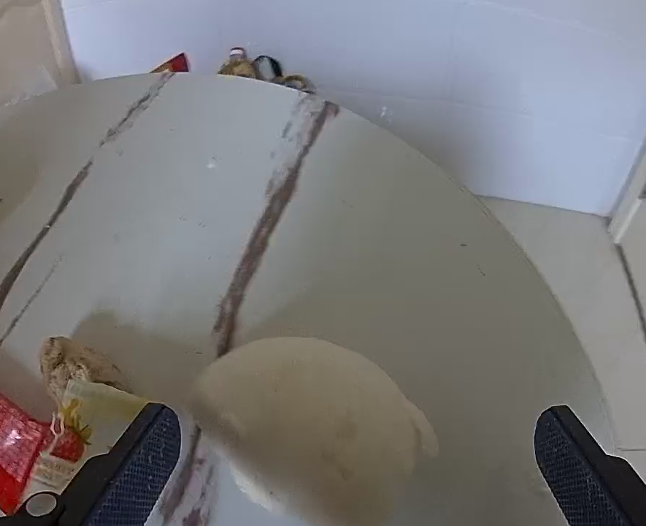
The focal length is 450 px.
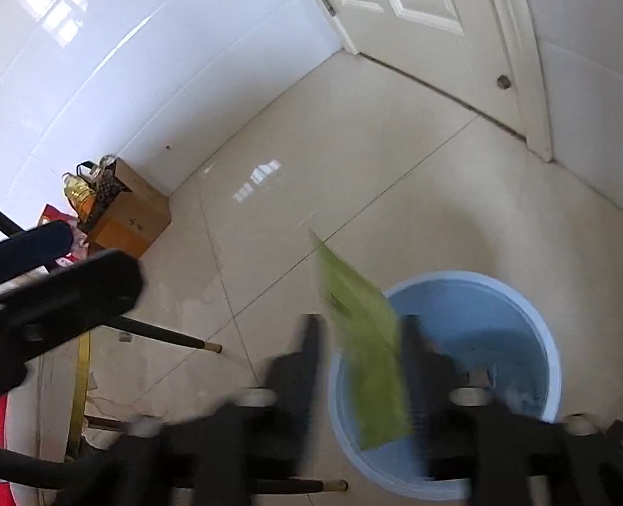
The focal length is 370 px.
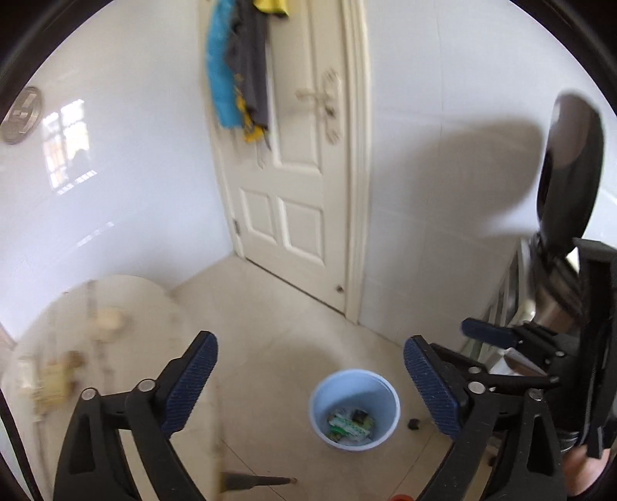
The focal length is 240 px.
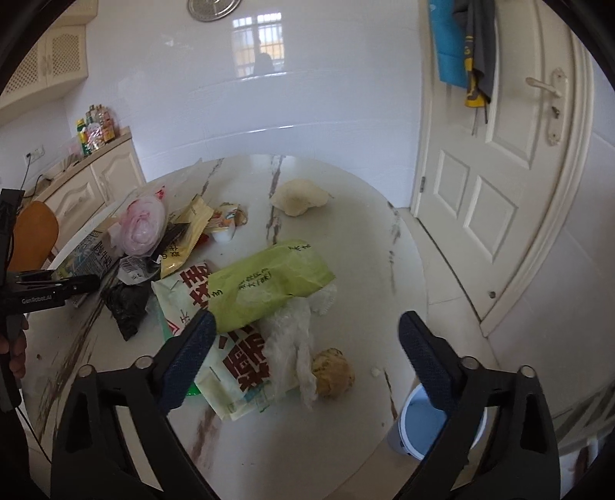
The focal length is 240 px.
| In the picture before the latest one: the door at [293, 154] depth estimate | 84 centimetres. |
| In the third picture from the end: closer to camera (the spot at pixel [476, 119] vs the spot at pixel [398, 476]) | The spot at pixel [398, 476]. |
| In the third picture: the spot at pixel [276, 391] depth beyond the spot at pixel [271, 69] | 24 centimetres. |
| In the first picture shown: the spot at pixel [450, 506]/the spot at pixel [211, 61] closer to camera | The spot at pixel [450, 506]. |
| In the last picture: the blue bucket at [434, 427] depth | 51 centimetres. |
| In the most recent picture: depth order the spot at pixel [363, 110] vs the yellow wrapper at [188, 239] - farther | The spot at pixel [363, 110]. |
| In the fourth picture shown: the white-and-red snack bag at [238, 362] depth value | 12 centimetres. |
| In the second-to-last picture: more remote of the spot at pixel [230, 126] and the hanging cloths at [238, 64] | The spot at pixel [230, 126]. |
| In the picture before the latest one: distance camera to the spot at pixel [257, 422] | 79 centimetres. |
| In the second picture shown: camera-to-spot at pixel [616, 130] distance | 41 centimetres. |
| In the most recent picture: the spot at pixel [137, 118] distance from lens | 99 centimetres. |
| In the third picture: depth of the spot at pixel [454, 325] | 72 centimetres. |
